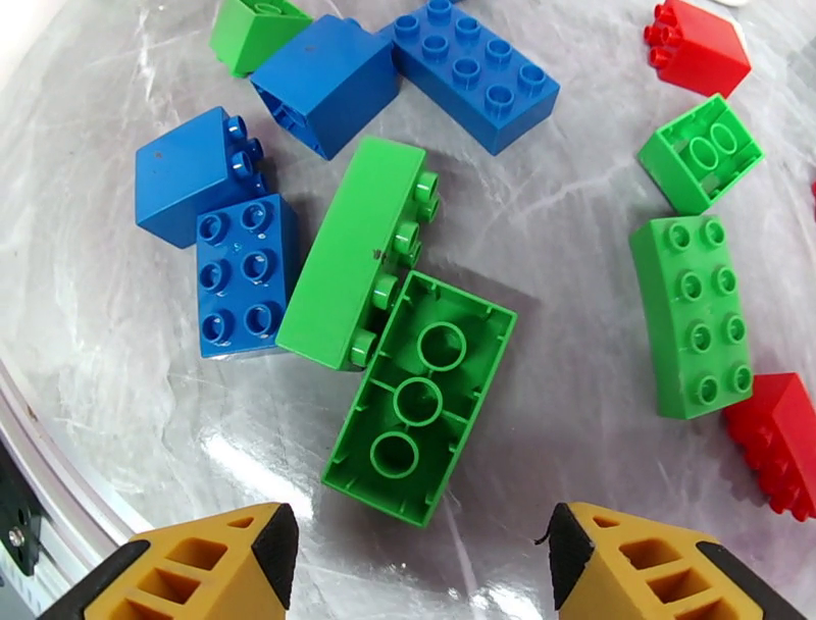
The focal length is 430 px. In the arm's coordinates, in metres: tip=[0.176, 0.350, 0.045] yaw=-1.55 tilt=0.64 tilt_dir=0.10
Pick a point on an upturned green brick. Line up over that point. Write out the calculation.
Upturned green brick: at (419, 414)
Spot straight below the gripper: (431, 506)
Offset right in the picture ≈ -0.002 m
Offset up in the picture ≈ 0.026 m
Picture right, in the arm's axes = (cos(yaw), sin(yaw)) = (cos(-1.55), sin(-1.55)) = (0.021, -1.000)
Picture up, in the arm's axes = (-sin(yaw), cos(yaw)) = (1.000, 0.021)
Move = offset right * picture right + offset up * picture up = -0.002 * (0.021, -1.000) + 0.026 * (1.000, 0.021) = (0.026, 0.003) m
Target = tip + move = (0.176, 0.350) + (0.026, 0.003) = (0.202, 0.353) m
Length of the move = sqrt(0.026^2 + 0.003^2) = 0.026 m
Lined up before moving (within 0.02 m)? 0.026 >= 0.02, so no
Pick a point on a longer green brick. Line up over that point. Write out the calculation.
Longer green brick: at (352, 259)
Spot straight below the gripper: (431, 506)
Offset right in the picture ≈ -0.019 m
Offset up in the picture ≈ 0.065 m
Picture right, in the arm's axes = (cos(yaw), sin(yaw)) = (cos(-1.55), sin(-1.55)) = (0.021, -1.000)
Picture up, in the arm's axes = (-sin(yaw), cos(yaw)) = (1.000, 0.021)
Move = offset right * picture right + offset up * picture up = -0.019 * (0.021, -1.000) + 0.065 * (1.000, 0.021) = (0.065, 0.020) m
Target = tip + move = (0.176, 0.350) + (0.065, 0.020) = (0.241, 0.370) m
Length of the move = sqrt(0.065^2 + 0.020^2) = 0.068 m
Lined up before moving (within 0.02 m)? 0.068 >= 0.02, so no
